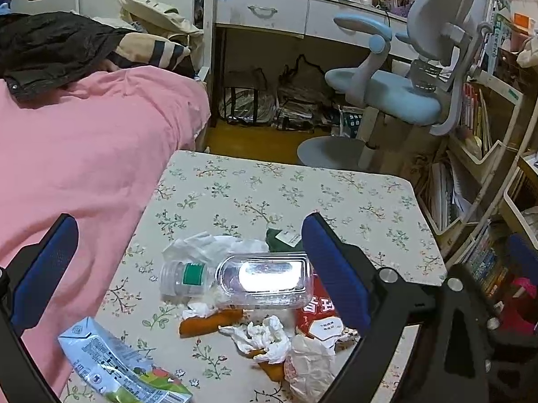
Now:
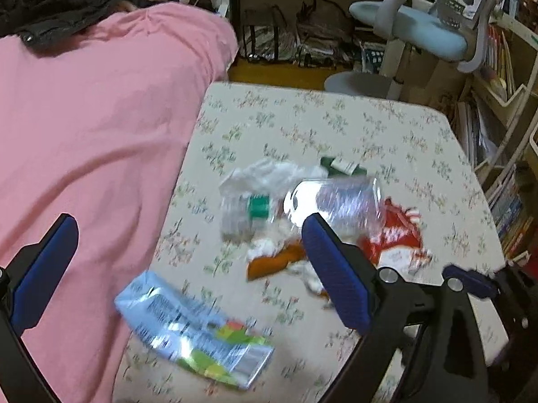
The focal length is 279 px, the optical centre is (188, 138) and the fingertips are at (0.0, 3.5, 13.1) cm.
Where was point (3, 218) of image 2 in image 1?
out of view
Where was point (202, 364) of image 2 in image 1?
[125, 400]
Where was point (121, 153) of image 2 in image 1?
[82, 211]
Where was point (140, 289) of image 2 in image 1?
[80, 331]
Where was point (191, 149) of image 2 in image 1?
[146, 213]
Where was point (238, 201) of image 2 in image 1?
[176, 267]
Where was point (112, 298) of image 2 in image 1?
[57, 335]
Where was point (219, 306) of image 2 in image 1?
[152, 356]
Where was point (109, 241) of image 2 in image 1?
[62, 287]
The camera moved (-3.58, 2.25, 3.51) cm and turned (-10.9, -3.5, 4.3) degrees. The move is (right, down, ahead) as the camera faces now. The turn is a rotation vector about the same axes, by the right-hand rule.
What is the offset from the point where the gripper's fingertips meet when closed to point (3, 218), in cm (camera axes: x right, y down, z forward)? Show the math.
Same point in image 1: out of view, so can't triangulate
Depth by eye ≈ 22.5 cm
Right of the camera ≈ -18.5 cm
Down from the camera ≈ 8.0 cm
Offset = (right, down, depth) - fingertips = (-18.5, 8.0, 22.5) - (0.0, 3.5, 13.1) = (-18.5, 4.5, 9.4) cm
Would the fingertips close on that exact spot? no
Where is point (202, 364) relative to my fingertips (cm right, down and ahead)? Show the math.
Same point in image 1: (125, 400)
Lens distortion: too large to triangulate
Depth by eye ≈ 15.2 cm
Right of the camera ≈ 1.0 cm
Down from the camera ≈ 16.4 cm
Offset = (right, down, depth) - fingertips = (1.0, 16.4, 15.2) - (0.0, 3.5, 13.1) = (1.0, 12.9, 2.1) cm
Would the fingertips close on that exact spot? no
